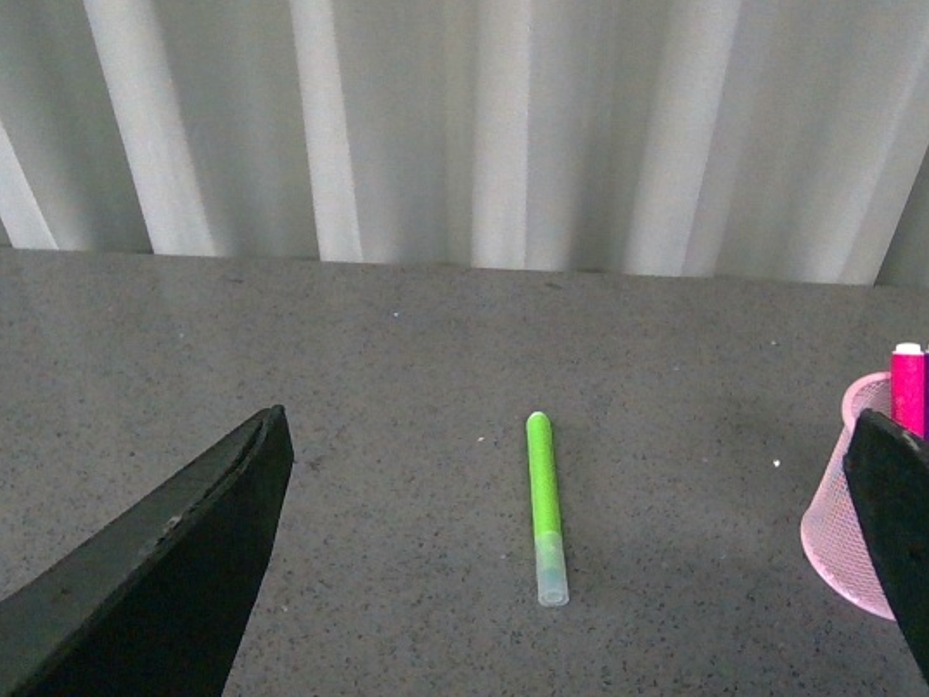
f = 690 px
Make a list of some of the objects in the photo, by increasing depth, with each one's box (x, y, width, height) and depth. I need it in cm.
- pink marker: [891, 342, 35, 96]; 35.5 cm
- green marker: [526, 412, 43, 195]; 37.1 cm

